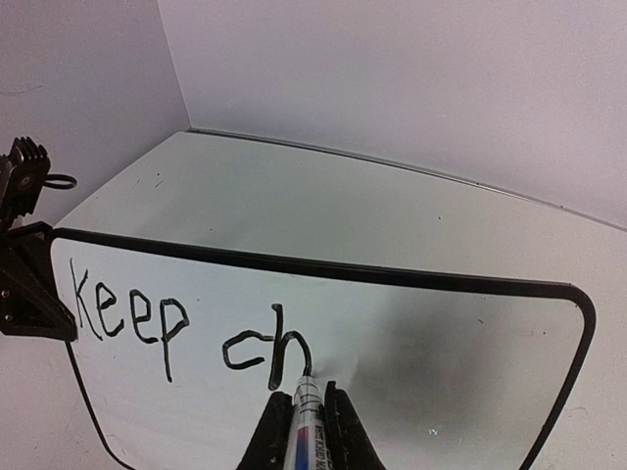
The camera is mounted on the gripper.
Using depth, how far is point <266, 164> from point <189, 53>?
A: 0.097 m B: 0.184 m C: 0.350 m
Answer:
C
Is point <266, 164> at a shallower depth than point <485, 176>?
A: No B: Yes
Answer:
A
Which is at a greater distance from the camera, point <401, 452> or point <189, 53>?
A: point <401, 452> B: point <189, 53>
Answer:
B
